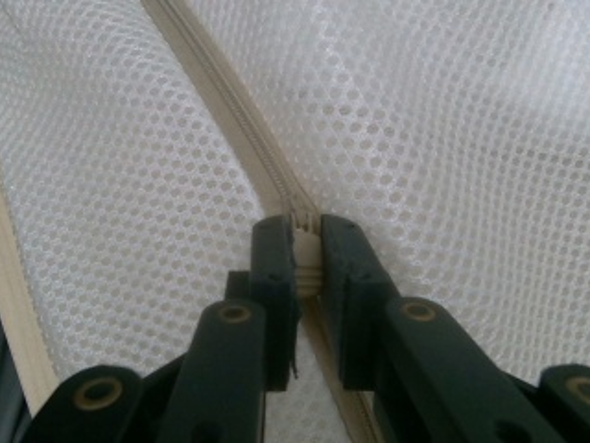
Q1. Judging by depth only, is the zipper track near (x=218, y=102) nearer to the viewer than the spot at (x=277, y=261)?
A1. nope

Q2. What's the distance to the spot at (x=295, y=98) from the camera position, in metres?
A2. 0.129 metres

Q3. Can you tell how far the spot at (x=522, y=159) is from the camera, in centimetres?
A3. 14.8 centimetres

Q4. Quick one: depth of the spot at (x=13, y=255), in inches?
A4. 6.0 inches

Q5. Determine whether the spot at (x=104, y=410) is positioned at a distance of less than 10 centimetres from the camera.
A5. yep

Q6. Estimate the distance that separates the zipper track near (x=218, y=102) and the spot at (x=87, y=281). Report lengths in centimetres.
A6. 6.7 centimetres

